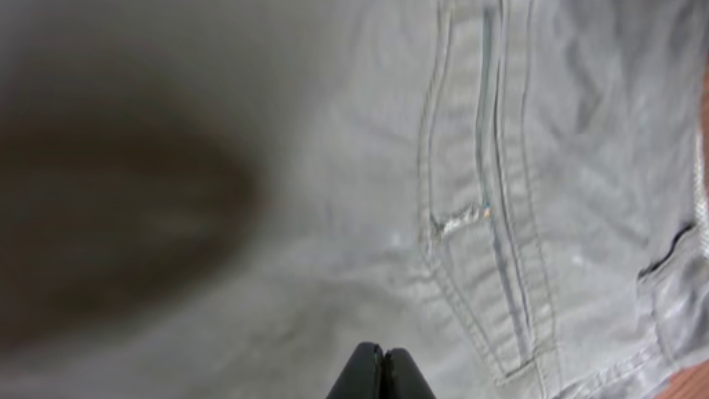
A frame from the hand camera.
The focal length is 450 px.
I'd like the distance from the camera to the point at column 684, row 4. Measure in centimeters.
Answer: 19.6 cm
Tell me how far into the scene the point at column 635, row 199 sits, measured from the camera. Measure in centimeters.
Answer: 20.1 cm
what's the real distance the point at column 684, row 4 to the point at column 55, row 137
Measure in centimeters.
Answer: 25.4 cm
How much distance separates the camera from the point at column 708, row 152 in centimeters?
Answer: 22.1 cm
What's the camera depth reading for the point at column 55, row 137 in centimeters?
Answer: 12.5 cm
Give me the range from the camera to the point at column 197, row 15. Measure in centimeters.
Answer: 13.3 cm
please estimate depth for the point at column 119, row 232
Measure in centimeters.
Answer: 13.6 cm
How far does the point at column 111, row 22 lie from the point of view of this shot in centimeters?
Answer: 12.5 cm
